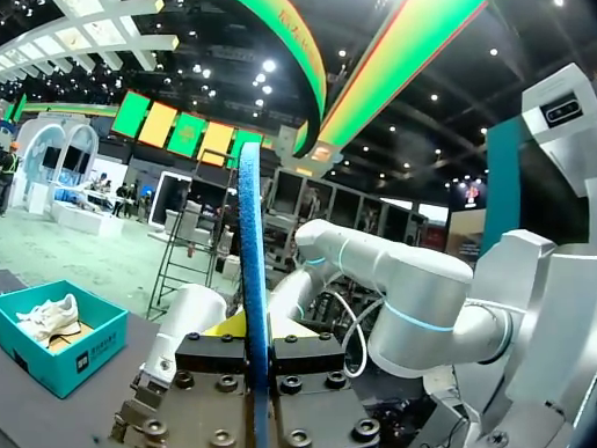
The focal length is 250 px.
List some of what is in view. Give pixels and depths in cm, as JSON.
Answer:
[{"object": "insole", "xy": [253, 294], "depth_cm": 8.7}]

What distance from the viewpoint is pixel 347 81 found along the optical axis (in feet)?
15.582

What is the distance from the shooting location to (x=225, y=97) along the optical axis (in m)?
6.161

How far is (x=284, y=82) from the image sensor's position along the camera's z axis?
17.274 feet

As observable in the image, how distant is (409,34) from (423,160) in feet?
14.833

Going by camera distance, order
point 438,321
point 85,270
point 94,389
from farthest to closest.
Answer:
point 85,270
point 94,389
point 438,321

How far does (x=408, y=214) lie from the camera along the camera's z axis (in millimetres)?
2445

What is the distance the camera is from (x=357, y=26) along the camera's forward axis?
11.371 feet

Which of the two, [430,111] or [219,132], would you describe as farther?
[219,132]

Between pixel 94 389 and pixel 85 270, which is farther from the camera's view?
pixel 85 270

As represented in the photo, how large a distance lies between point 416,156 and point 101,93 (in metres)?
10.588

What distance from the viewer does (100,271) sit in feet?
8.722

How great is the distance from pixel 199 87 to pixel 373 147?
212.25 inches

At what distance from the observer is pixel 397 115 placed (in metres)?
5.514

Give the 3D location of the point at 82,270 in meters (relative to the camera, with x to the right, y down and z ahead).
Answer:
(-2.943, 0.661, 2.371)

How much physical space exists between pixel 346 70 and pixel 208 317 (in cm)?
582.0

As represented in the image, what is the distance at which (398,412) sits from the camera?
149.7 centimetres

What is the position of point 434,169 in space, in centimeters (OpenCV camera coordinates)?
(447.3, -174.0, 701.7)
